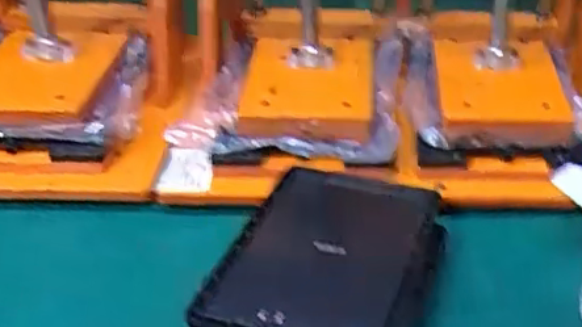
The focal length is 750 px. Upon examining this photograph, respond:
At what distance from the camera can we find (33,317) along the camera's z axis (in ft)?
2.158

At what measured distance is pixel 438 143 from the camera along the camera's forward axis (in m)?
0.581

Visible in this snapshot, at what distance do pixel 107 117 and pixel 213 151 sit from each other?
87 mm

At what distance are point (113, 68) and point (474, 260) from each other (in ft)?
1.170

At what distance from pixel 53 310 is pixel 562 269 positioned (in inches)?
16.08

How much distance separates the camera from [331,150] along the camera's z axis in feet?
1.910

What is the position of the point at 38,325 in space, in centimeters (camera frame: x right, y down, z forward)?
(-20.1, 13.0, 66.0)

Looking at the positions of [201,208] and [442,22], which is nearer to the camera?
[201,208]

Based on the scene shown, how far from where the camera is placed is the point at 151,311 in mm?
642

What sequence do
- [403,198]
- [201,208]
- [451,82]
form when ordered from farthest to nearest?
[451,82] > [201,208] > [403,198]

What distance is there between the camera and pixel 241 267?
575 millimetres

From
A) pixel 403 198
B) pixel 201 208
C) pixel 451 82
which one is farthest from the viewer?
pixel 451 82

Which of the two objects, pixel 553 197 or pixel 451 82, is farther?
pixel 451 82

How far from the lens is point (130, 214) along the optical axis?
0.602 metres

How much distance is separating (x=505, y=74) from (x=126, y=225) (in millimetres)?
331

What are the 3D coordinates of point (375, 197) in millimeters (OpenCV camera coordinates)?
(62, 25, 544)

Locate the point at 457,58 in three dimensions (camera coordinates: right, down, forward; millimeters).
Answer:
(149, -94, 650)

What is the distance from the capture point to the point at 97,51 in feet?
2.296

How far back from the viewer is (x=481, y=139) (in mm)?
575

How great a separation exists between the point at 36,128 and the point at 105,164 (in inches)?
2.31

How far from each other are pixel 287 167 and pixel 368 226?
0.082m

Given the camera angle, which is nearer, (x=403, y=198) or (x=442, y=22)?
(x=403, y=198)

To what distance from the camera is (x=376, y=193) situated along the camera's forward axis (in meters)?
0.544
